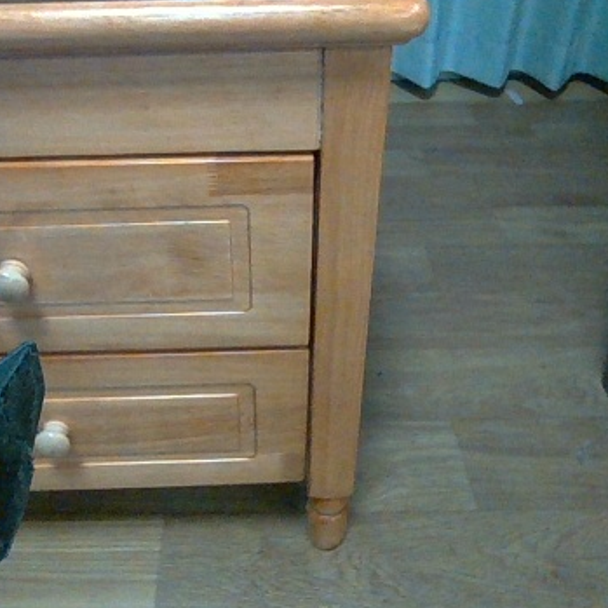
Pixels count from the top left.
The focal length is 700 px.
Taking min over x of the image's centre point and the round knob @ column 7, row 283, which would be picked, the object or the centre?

The object

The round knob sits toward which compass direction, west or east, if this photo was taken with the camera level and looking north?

West

